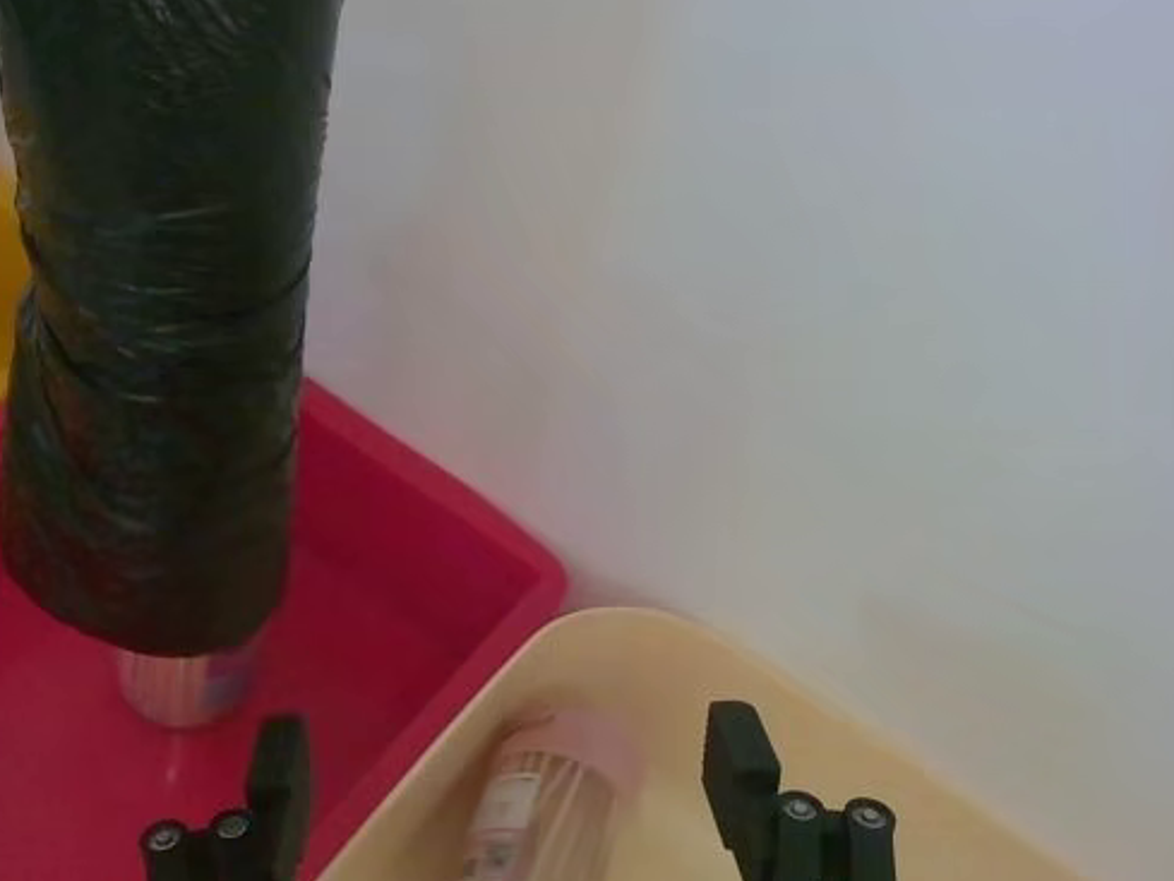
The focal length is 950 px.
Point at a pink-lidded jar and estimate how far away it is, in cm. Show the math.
Location: (567, 769)
Edges: (475, 807), (609, 853)
Apparent size = sqrt((609 - 475)^2 + (853 - 807)^2) = 142 px
Physical size ≈ 4.3 cm
Distance from the camera = focal length * physical size / apparent size = 950 * 4.3 / 142 = 28.8 cm
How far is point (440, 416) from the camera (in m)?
0.353
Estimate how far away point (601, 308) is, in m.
0.298
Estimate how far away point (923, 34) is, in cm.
21.2
